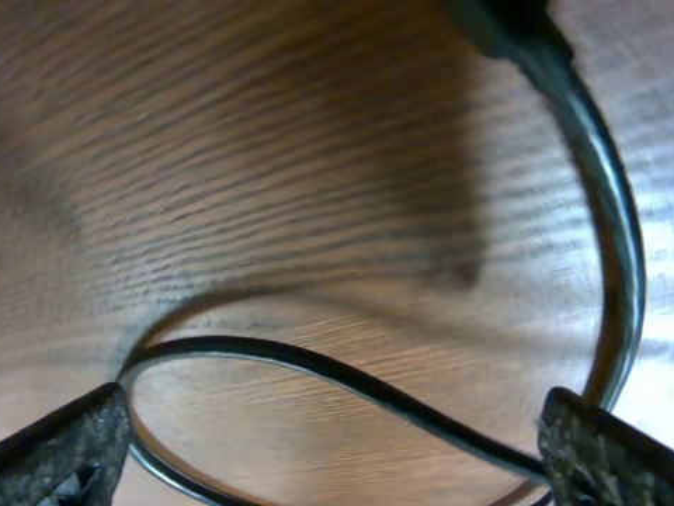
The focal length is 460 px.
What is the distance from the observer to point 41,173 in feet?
0.35

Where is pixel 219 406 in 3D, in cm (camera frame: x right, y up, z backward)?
(-4.0, -5.3, -15.6)

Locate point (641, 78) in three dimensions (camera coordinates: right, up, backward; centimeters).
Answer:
(5.3, 3.1, -7.9)

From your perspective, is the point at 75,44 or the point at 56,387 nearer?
the point at 75,44

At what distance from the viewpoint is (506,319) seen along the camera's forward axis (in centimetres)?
11.7

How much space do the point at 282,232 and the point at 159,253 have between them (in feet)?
0.11

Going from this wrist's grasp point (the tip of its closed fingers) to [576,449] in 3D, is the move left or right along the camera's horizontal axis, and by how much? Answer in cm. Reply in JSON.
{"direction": "right", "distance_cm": 4.3}

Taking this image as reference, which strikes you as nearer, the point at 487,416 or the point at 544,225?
the point at 544,225

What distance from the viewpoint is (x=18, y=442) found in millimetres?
69

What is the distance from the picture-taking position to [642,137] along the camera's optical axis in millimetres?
85

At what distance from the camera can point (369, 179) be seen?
0.318 feet

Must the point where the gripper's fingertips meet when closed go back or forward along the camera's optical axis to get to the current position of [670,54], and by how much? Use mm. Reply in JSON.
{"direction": "back", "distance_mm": 19}

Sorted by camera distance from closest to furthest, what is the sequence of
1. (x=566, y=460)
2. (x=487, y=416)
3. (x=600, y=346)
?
(x=566, y=460) < (x=600, y=346) < (x=487, y=416)

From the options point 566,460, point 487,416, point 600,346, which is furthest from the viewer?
point 487,416

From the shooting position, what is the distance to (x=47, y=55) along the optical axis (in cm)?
8.8

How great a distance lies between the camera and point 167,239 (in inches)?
4.44

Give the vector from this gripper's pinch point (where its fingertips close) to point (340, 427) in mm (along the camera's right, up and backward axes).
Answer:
(2, -25, -60)

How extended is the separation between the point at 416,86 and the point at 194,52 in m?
0.04

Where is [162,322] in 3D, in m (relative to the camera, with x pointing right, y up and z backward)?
(-0.051, -0.020, -0.132)

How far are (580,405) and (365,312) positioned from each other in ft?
0.18

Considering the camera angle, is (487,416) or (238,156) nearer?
(238,156)

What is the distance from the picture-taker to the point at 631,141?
0.281 feet

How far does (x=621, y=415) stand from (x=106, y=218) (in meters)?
0.15

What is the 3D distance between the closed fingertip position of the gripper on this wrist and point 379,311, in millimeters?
33

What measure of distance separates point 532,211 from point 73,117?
0.10m

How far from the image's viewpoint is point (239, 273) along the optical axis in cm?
11.7
